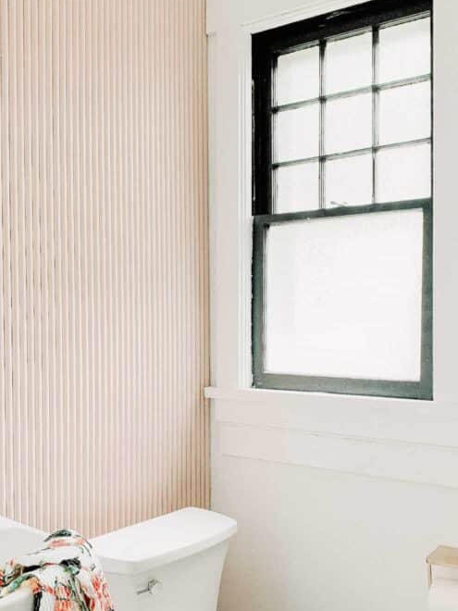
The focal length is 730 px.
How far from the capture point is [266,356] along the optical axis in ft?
7.68

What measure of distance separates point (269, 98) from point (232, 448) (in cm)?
112

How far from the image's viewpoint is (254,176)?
2381 mm

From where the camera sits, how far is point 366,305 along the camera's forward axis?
2.13 meters

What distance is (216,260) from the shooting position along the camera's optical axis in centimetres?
238

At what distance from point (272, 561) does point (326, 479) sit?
34 centimetres

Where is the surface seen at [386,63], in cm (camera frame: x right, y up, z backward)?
(45, 69, -213)

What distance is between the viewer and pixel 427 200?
2.02 metres

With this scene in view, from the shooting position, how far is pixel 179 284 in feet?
7.55

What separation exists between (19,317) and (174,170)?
0.73 metres

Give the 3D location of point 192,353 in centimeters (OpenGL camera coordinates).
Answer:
(-11, -15, -234)

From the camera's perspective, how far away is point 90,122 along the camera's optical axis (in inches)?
80.0

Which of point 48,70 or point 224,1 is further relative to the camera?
point 224,1

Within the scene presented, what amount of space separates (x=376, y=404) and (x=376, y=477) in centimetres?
21

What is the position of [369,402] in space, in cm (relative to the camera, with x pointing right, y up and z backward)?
(39, -27, -201)

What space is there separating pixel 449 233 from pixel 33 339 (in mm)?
1099

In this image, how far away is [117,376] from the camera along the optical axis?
209 cm

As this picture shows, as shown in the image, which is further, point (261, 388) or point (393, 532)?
point (261, 388)

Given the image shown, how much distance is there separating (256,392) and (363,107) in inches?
35.5

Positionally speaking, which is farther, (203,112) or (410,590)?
(203,112)

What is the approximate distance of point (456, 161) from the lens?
190 centimetres
